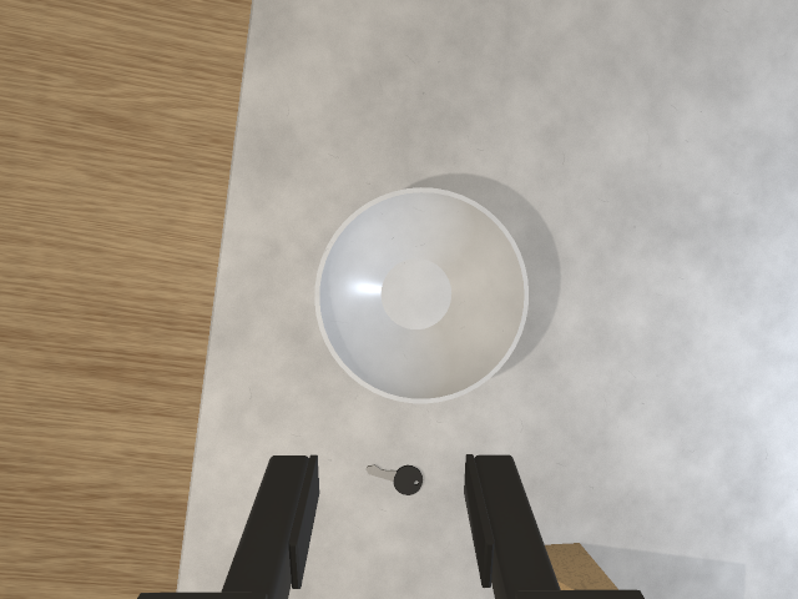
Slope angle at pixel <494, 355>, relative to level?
approximately 54 degrees
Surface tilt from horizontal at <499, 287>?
approximately 42 degrees
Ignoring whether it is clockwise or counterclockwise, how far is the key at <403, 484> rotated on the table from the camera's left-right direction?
approximately 28 degrees
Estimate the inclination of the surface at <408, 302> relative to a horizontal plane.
approximately 0 degrees
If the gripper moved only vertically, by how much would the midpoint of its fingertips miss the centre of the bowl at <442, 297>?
approximately 51 mm
